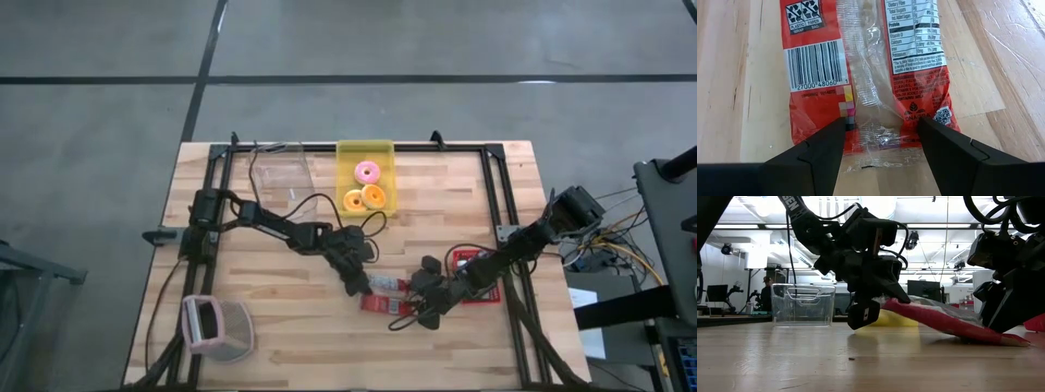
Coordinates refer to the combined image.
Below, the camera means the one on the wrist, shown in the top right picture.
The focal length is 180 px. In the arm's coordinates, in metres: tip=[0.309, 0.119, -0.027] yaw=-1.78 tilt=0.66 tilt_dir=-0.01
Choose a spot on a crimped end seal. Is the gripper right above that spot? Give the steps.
Crimped end seal: at (879, 138)
Where the gripper would land: (887, 126)
Error right in the image ≈ -0.003 m
Error up in the image ≈ -0.008 m
Image right, in the arm's axes = (cos(yaw), sin(yaw)) = (cos(-1.78), sin(-1.78)) = (-0.208, -0.978)
Image up, in the arm's axes = (-sin(yaw), cos(yaw)) = (0.978, -0.208)
Move = error right × image right + error up × image up = -0.003 × (-0.208, -0.978) + (-0.008) × (0.978, -0.208) = (-0.007, 0.005) m
New position = tip + move = (0.309, 0.119) + (-0.007, 0.005) = (0.302, 0.124) m
Length of the move = √((-0.007)² + 0.005²) = 0.009 m
Lined up (within 0.02 m)? 0.009 < 0.02, so yes
